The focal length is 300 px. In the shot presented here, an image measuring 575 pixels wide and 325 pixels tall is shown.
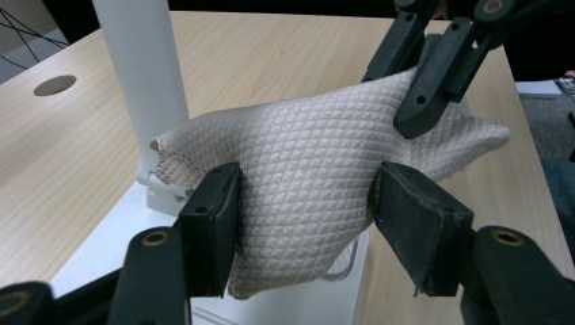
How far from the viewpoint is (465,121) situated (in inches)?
4.52

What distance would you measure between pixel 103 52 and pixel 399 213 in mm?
495

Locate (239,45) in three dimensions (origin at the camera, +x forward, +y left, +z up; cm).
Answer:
(40.0, 6.5, 16.0)

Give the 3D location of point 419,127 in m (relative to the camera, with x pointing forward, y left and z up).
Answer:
(0.106, -0.048, 0.013)

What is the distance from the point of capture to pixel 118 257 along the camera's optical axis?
0.585 ft

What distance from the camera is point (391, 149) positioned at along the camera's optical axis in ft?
0.35

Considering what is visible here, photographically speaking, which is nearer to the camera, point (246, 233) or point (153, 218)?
point (246, 233)

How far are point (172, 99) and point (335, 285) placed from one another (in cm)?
12.8

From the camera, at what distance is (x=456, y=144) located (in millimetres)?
114

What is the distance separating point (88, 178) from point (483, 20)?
28.7cm

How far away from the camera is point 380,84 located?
102mm

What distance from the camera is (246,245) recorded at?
0.314 feet

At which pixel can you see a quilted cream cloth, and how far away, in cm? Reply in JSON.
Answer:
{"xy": [319, 183], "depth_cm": 9.3}

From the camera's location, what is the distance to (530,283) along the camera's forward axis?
4.9cm

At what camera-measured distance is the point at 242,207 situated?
92 millimetres

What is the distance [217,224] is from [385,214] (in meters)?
0.05

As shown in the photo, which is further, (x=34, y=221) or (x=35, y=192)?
(x=35, y=192)

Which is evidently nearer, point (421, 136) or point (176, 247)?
point (176, 247)
